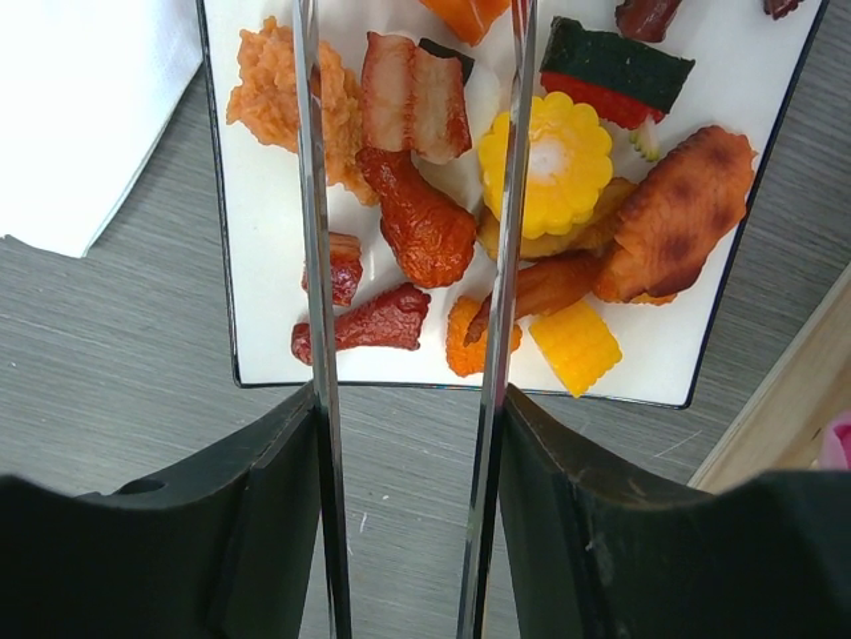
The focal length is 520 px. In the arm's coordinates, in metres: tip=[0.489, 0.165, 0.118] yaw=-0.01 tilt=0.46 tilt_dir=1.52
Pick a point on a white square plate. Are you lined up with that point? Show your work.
White square plate: pixel (749, 53)
Where the gripper would land: (410, 298)
Error right in the picture ≈ 0.121 m
Error up in the picture ≈ 0.090 m
Picture right, in the arm's axes = (cos(yaw), sin(yaw)) = (cos(-0.01), sin(-0.01)) = (1.000, -0.010)
Picture up, in the arm's axes = (-sin(yaw), cos(yaw)) = (0.010, 1.000)
Move = error right × picture right + error up × picture up = 0.121 × (1.000, -0.010) + 0.090 × (0.010, 1.000) = (0.122, 0.089) m
New position = tip + move = (0.489, 0.165) + (0.122, 0.089) = (0.611, 0.254) m
Length of the move = √(0.122² + 0.089²) = 0.151 m
Lined up (within 0.02 m)? 0.151 ≥ 0.02, so no
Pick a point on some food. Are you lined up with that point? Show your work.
Food: pixel (412, 100)
Where the gripper would land: (410, 298)
Error right in the picture ≈ 0.001 m
Error up in the picture ≈ 0.075 m
Picture right, in the arm's axes = (cos(yaw), sin(yaw)) = (cos(-0.01), sin(-0.01)) = (1.000, -0.010)
Picture up, in the arm's axes = (-sin(yaw), cos(yaw)) = (0.010, 1.000)
Move = error right × picture right + error up × picture up = 0.001 × (1.000, -0.010) + 0.075 × (0.010, 1.000) = (0.002, 0.075) m
New position = tip + move = (0.489, 0.165) + (0.002, 0.075) = (0.491, 0.240) m
Length of the move = √(0.002² + 0.075²) = 0.075 m
Lined up (within 0.02 m)? 0.075 ≥ 0.02, so no
